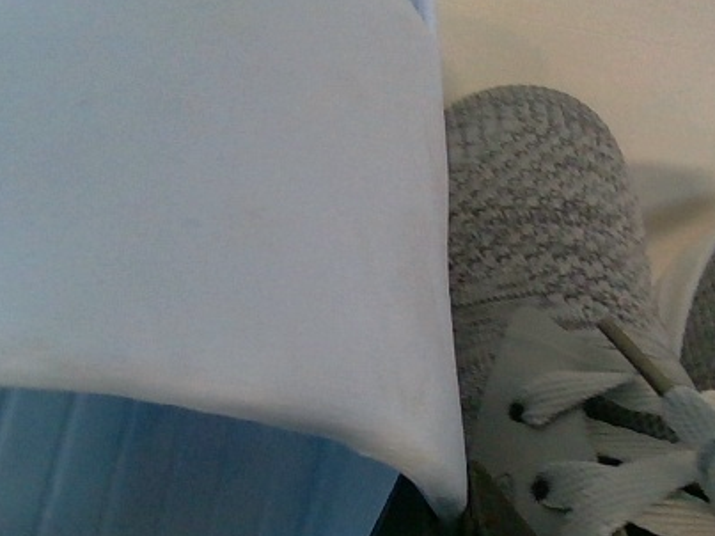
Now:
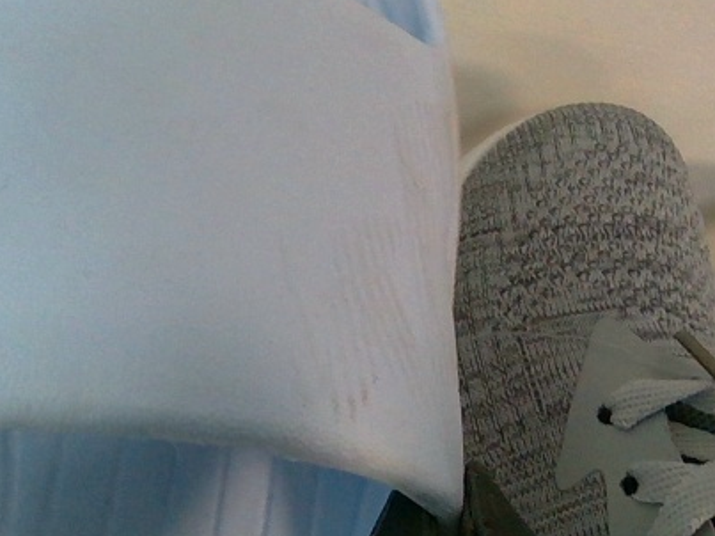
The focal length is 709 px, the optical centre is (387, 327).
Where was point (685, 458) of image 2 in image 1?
[602, 459]
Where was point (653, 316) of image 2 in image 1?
[578, 305]
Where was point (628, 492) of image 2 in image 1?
[538, 497]
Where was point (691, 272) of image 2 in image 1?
[622, 262]
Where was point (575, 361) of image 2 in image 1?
[489, 353]
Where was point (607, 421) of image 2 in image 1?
[518, 418]
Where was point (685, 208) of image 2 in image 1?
[619, 196]
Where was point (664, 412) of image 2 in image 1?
[581, 408]
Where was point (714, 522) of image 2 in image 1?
[627, 530]
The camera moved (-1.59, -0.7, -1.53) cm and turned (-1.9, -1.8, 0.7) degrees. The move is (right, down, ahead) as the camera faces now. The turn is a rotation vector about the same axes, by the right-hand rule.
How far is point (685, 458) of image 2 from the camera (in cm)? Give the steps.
Same point in image 1: (602, 459)
Lens distortion: small
Corrected for the turn = (602, 459) rotated by (1.9, 1.8, -0.7) degrees = (627, 433)
Disparity in x = 627 − 685 = -58 px
Pixels from centre = 627 − 387 = 240 px
Depth = (focal length × move right − pixels from centre × move ahead) ÷ disparity = (709 × (-1.59) − 240 × (-1.53)) ÷ (-58) = (-1127.31 − (-367.2)) ÷ (-58) = -760.11 ÷ (-58) = 13.1 cm
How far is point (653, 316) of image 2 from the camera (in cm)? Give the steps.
Same point in image 1: (578, 305)
Lens distortion: small
Corrected for the turn = (578, 305) rotated by (1.9, 1.8, -0.7) degrees = (602, 279)
Disparity in x = 602 − 653 = -51 px
Pixels from centre = 602 − 387 = 215 px
Depth = (focal length × move right − pixels from centre × move ahead) ÷ disparity = (709 × (-1.59) − 215 × (-1.53)) ÷ (-51) = (-1127.31 − (-328.95)) ÷ (-51) = -798.36 ÷ (-51) = 15.7 cm
